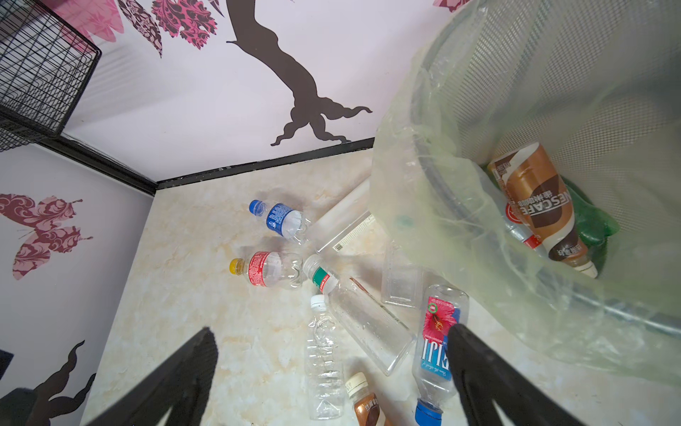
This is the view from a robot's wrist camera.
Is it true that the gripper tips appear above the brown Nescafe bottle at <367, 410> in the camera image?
yes

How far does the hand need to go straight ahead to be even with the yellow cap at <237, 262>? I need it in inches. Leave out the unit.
12.4

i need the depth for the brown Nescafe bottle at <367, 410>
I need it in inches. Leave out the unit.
12.7

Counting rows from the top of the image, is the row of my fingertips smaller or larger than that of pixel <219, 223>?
larger

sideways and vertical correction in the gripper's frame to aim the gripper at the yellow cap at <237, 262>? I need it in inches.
left 7.1 / down 8.9

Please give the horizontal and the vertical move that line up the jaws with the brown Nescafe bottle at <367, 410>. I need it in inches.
right 2.1 / down 11.6

